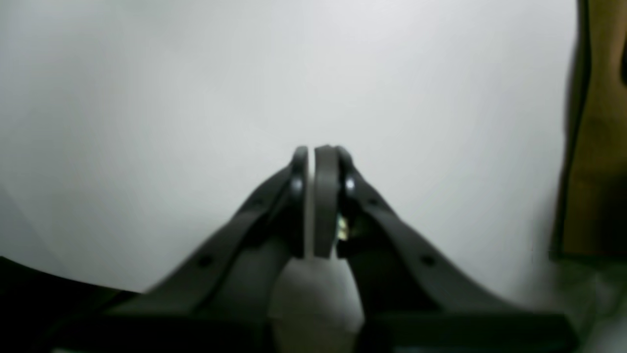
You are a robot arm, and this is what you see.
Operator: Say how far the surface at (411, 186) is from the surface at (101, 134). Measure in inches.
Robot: Roughly 8 in
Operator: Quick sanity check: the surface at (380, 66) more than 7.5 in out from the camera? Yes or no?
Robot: No
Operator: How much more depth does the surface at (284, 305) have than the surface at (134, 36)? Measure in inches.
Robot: Roughly 2 in
